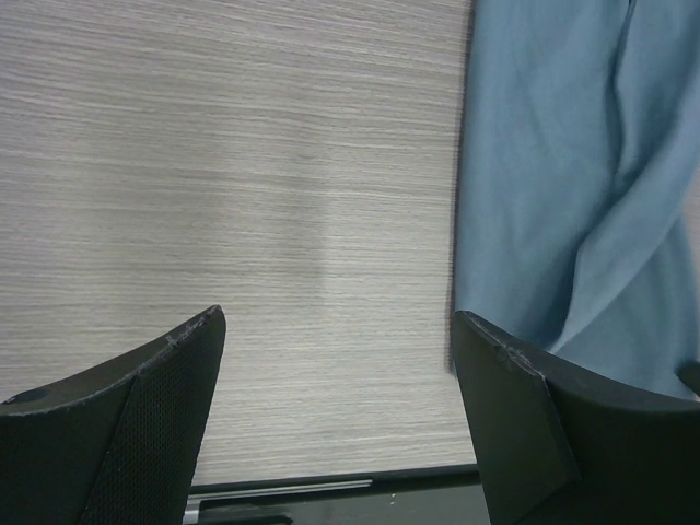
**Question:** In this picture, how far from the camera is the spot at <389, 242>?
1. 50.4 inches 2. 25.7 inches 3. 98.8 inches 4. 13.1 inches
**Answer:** 4

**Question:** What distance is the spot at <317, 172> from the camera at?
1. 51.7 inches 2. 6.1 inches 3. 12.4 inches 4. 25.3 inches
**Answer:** 3

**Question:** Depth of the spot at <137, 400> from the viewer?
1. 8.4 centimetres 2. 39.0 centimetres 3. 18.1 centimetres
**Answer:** 1

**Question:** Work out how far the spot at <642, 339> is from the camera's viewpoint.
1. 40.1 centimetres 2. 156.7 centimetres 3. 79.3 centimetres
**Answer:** 1

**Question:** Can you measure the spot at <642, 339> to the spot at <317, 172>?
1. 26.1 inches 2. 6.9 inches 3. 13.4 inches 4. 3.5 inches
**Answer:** 3

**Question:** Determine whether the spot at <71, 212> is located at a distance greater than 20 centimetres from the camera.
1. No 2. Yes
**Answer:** 2

